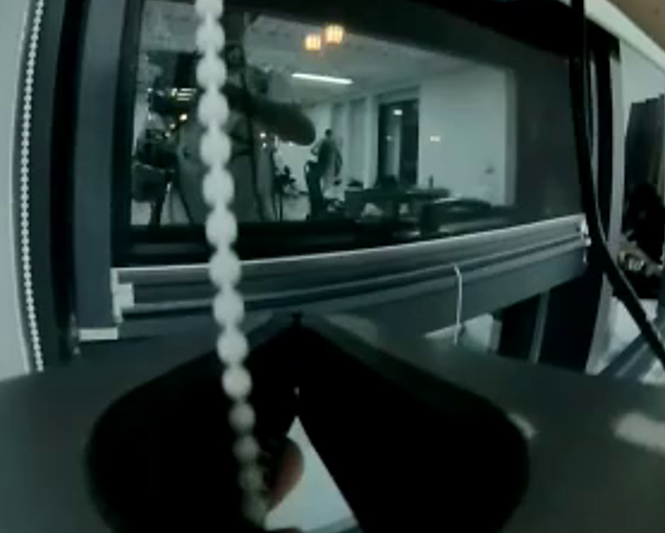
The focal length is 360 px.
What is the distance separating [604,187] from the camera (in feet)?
1.880

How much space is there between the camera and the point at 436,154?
0.422 m

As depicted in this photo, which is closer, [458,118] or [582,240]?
[458,118]

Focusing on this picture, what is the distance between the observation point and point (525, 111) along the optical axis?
0.490m

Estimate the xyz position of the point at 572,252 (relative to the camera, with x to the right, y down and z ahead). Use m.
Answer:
(0.416, -0.002, 0.588)

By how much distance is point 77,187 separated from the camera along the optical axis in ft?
0.732

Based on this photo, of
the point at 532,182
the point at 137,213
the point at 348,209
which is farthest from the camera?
the point at 532,182

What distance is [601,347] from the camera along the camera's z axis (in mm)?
686

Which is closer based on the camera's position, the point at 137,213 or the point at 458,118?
the point at 137,213

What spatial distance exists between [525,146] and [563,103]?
0.496 ft

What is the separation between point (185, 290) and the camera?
295 mm

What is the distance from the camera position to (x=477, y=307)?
0.466 m

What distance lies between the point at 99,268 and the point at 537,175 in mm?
593

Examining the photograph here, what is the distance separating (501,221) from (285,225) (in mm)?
327

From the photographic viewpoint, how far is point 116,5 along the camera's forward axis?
192mm

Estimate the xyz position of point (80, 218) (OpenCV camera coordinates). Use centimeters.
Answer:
(-18.5, -2.5, 23.2)

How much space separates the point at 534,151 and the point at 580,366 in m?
0.455

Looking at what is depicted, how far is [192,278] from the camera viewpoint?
296 mm

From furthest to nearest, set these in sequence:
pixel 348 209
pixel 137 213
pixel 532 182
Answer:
pixel 532 182, pixel 348 209, pixel 137 213

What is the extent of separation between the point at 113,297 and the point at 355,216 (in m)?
0.243

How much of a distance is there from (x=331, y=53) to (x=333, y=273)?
225 millimetres

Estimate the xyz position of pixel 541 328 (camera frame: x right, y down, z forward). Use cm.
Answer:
(43.0, 14.8, 73.7)
